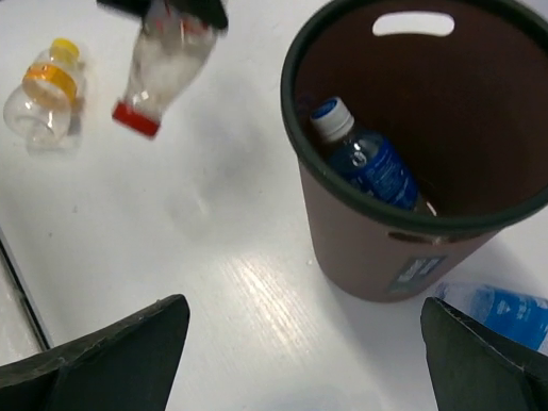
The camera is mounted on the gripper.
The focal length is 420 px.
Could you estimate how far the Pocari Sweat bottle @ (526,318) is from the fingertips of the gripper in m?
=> 0.332 m
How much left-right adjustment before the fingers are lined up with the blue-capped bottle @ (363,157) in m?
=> right: 0.041 m
